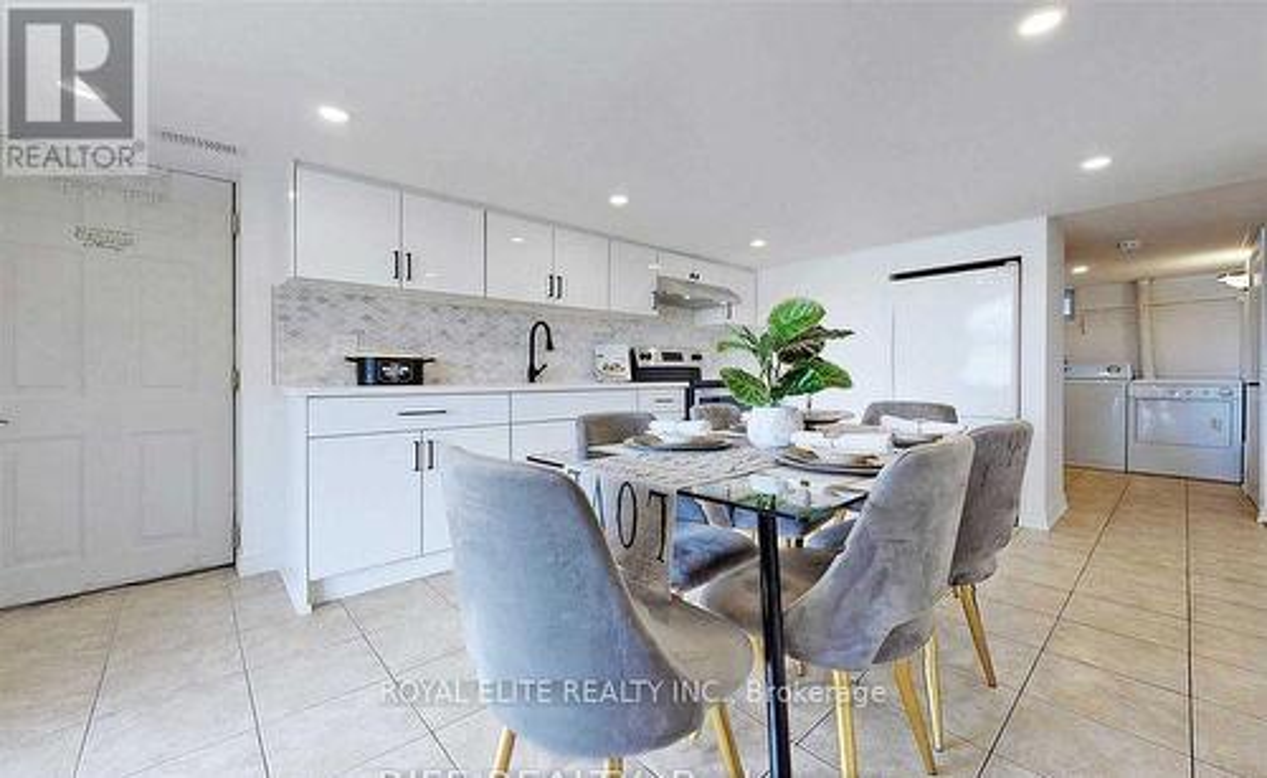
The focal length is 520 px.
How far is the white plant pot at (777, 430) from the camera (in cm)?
163.6
